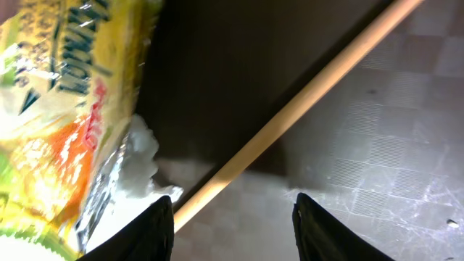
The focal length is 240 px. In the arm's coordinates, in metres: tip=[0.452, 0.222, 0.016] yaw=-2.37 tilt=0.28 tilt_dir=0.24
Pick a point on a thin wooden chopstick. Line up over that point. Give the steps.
Thin wooden chopstick: pixel (313, 88)
Spot straight below the gripper: (240, 188)
Error right in the picture ≈ 0.029 m
Error up in the picture ≈ 0.050 m
Picture right, in the arm's axes = (cos(yaw), sin(yaw)) = (cos(-2.37), sin(-2.37)) = (-0.717, -0.697)
Picture up, in the arm's axes = (-sin(yaw), cos(yaw)) = (0.697, -0.717)
Move = error right × picture right + error up × picture up = 0.029 × (-0.717, -0.697) + 0.050 × (0.697, -0.717) = (0.014, -0.056) m
New position = tip + move = (0.452, 0.222) + (0.014, -0.056) = (0.466, 0.166) m
Distance to move = √(0.014² + (-0.056)²) = 0.058 m
Lined up to begin with (within 0.02 m)? 0.058 ≥ 0.02, so no
